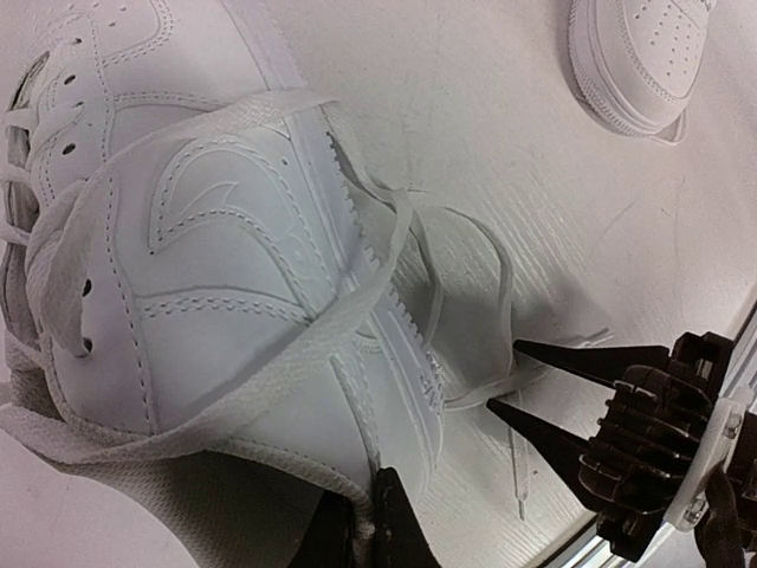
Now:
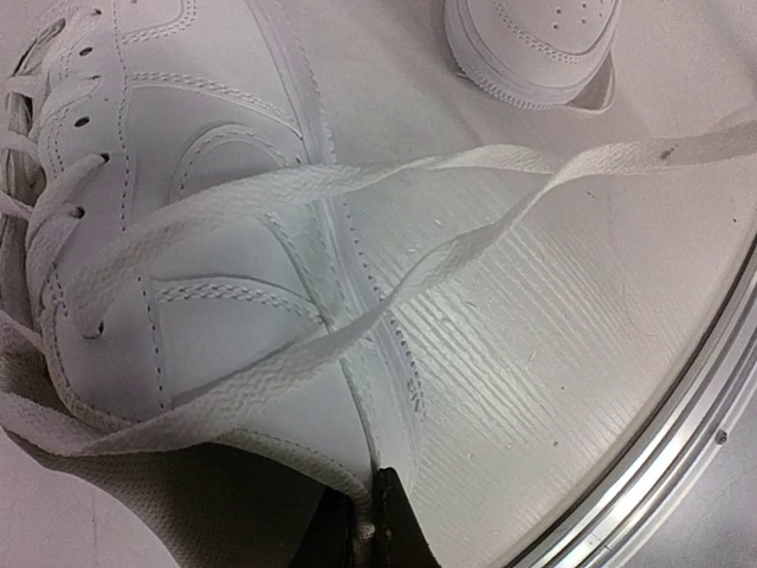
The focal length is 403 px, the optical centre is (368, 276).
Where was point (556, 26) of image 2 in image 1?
[669, 73]
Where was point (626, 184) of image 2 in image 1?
[688, 206]
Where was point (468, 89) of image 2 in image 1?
[584, 110]
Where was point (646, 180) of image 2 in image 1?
[701, 205]
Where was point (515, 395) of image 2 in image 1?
hidden
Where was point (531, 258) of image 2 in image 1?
[621, 258]
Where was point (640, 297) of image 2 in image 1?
[691, 302]
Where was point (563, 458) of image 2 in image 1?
hidden
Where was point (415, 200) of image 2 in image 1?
[544, 198]
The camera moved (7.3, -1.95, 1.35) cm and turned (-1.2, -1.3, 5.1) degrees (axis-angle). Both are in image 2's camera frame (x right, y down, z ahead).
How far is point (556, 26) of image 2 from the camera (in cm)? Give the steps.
Same point in image 1: (669, 73)
Lens distortion: too large to triangulate
Depth ≈ 13.4 cm
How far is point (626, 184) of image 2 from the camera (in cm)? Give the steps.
Same point in image 1: (688, 206)
Lens distortion: too large to triangulate
Depth ≈ 19.9 cm
